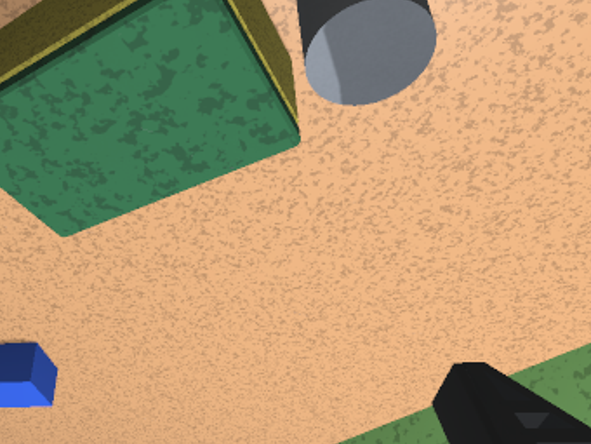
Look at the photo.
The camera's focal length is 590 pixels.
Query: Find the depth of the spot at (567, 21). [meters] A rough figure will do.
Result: 0.20
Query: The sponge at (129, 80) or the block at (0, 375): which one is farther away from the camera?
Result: block
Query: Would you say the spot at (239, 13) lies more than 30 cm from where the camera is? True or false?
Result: false
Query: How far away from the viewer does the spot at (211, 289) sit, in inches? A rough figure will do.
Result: 11
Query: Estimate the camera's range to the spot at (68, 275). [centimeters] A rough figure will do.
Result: 27
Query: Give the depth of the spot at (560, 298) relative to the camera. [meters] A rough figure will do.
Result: 0.32
